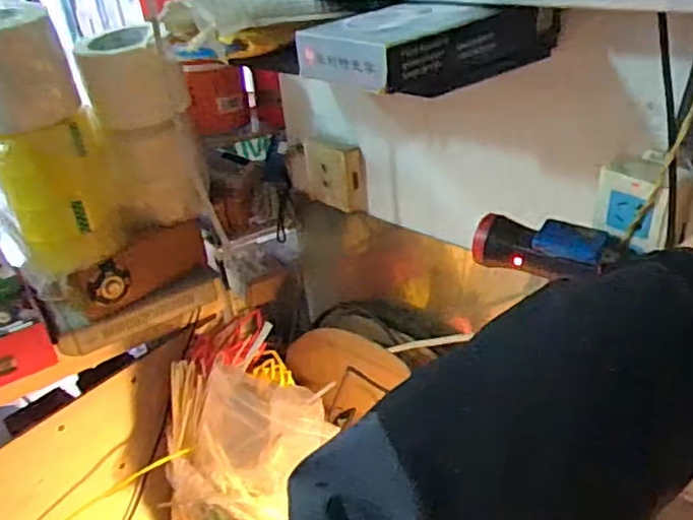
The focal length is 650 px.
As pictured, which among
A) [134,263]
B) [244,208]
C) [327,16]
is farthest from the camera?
[244,208]

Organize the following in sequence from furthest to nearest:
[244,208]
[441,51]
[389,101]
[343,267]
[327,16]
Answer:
[343,267], [244,208], [389,101], [327,16], [441,51]

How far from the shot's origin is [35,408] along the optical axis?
34.38 inches

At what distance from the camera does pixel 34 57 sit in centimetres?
66.4

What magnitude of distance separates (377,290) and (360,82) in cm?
66.1

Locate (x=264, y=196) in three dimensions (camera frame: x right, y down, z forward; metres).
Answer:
(-0.132, -0.103, 1.047)

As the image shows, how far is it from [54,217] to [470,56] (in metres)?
0.48

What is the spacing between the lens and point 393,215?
794mm

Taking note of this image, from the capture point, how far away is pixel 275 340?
1063 mm

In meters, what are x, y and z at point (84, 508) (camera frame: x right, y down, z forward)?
(-0.354, 0.336, 0.875)

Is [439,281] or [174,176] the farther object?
[439,281]

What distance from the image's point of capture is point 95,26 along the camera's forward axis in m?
2.35

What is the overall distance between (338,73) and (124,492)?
70.6cm

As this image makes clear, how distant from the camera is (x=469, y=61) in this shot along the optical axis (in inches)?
18.57

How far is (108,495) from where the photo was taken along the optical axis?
2.957ft

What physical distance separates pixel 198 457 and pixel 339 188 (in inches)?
15.49

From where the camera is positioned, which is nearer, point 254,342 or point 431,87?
point 431,87

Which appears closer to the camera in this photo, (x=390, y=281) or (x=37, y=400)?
(x=37, y=400)

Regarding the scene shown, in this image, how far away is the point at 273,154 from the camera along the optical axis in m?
1.05

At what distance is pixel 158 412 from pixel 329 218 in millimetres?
405

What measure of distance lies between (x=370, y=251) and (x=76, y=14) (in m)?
1.75

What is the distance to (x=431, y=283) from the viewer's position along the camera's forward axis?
107.4 centimetres

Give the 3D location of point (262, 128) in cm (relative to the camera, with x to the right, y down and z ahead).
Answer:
(-12.9, -20.3, 99.8)
